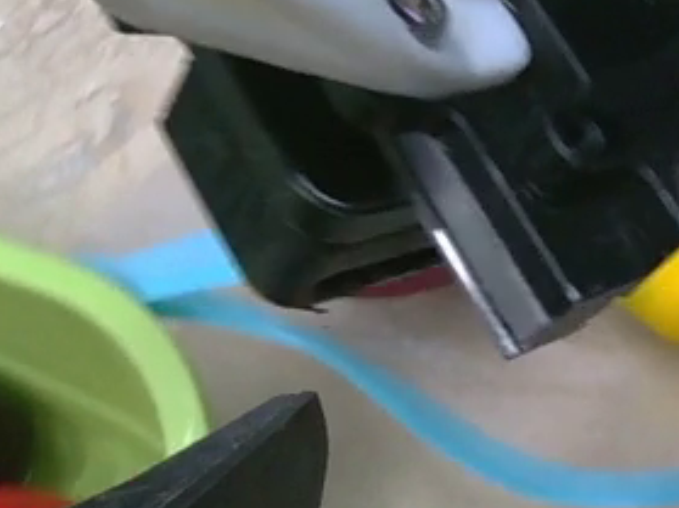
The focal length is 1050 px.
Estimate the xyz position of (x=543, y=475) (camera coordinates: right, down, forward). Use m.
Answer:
(0.054, 0.059, 0.276)

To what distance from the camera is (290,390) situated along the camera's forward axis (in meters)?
0.307

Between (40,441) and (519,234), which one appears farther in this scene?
(40,441)

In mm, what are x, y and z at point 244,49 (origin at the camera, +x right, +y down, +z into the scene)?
(-6, -15, 81)

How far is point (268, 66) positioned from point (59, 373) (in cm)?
21.1

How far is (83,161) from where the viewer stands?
363 millimetres

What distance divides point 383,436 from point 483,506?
3.4 cm

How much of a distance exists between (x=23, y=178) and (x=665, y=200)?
308 millimetres

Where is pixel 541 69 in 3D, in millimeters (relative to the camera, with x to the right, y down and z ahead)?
(16, -15, 84)

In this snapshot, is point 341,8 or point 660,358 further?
point 660,358

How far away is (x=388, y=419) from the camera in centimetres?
29.5

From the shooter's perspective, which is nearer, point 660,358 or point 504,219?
point 504,219

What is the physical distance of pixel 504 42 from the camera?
83 mm

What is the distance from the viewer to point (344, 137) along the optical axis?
89 mm

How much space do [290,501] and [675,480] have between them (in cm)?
16.0

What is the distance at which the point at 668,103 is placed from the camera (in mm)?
87

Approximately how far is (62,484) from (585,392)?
0.141 metres

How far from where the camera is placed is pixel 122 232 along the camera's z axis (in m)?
0.346

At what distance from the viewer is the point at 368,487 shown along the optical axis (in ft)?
0.943

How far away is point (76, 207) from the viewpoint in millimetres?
354
